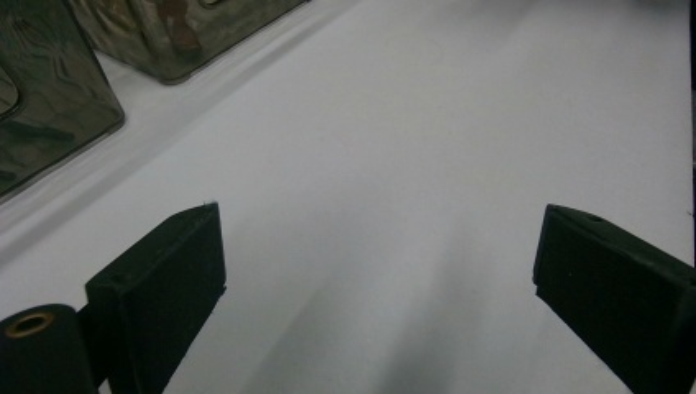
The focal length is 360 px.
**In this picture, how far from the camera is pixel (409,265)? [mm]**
144 mm

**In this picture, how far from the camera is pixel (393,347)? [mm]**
124 mm

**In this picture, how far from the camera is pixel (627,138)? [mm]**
199 mm

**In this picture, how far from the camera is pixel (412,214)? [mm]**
160 mm

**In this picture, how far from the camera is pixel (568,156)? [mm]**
188 mm

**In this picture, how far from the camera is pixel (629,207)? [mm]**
168 mm

